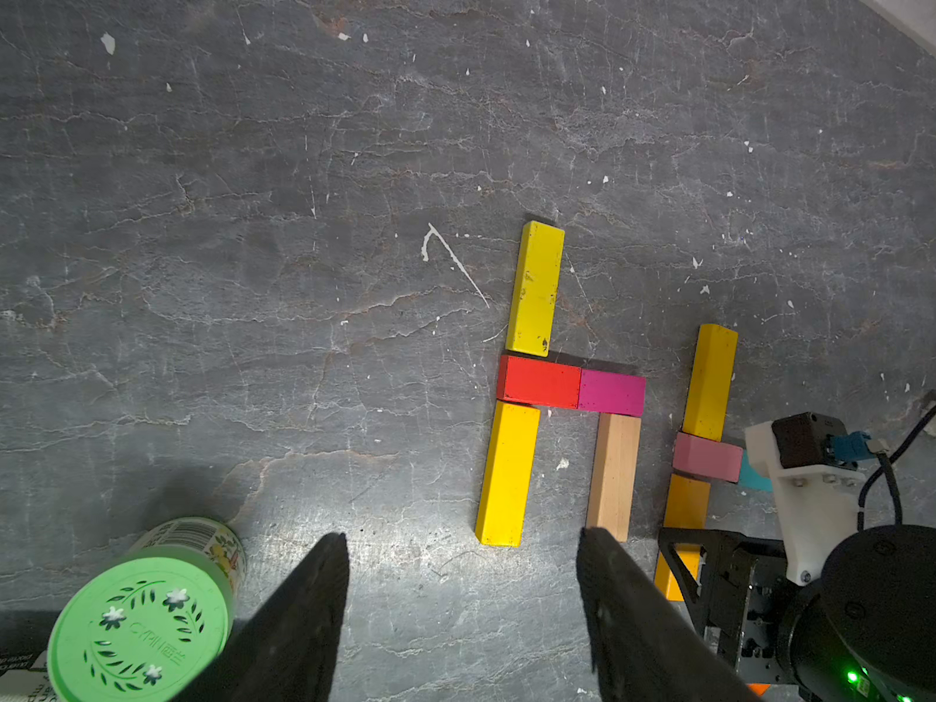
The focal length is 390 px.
How far left or right of the fingertips is the long yellow block at [498, 530]? No need to be exact.
=> Right by 23 millimetres.
In this image, is the short red block at [533, 381] less than 120 millimetres from the tips of the fingers? Answer yes or no.
=> No.
does the short pink block at [612, 393] fall within 110 millimetres of gripper tips
Answer yes or no.
=> No.
